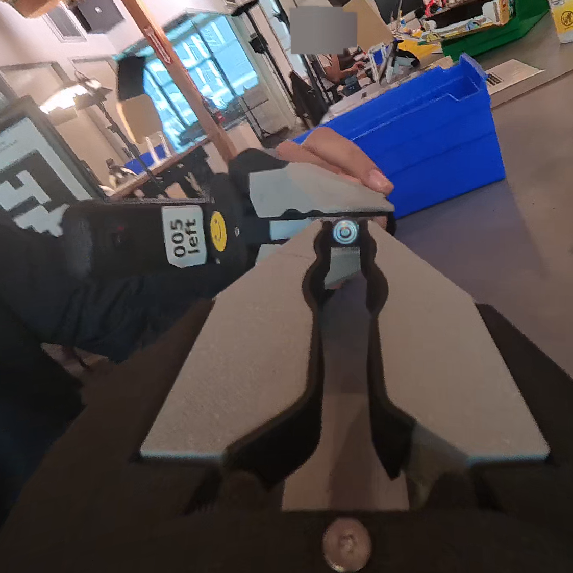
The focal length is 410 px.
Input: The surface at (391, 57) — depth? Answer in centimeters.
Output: 137.0 centimeters.
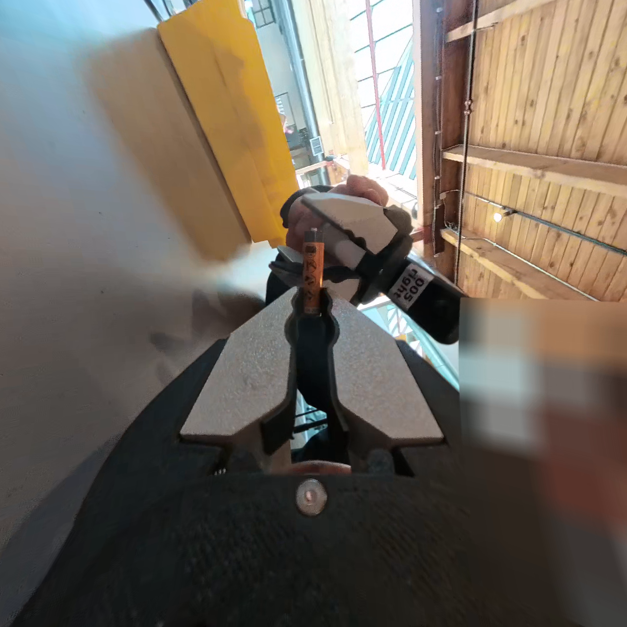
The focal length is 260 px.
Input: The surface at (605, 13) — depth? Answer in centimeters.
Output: 195.4 centimeters.
